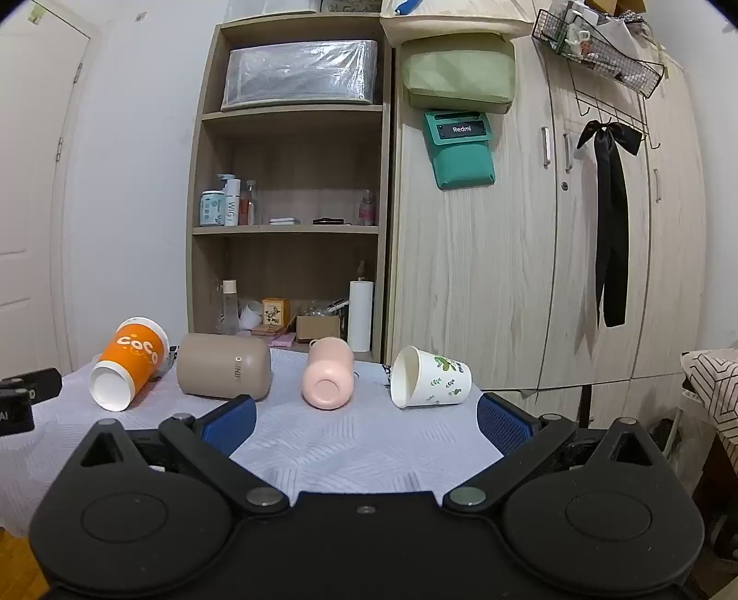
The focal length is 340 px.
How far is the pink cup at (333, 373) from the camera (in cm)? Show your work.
Physical span ≈ 5.5 cm
Opposite edges: (303, 372), (354, 374)
Apparent span = sqrt((354 - 303)^2 + (374 - 372)^2) = 51 px
Distance = focal length * physical span / apparent span = 340 * 5.5 / 51 = 36.7 cm
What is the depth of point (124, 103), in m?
0.950
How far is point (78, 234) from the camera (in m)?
1.047
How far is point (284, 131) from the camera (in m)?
0.841
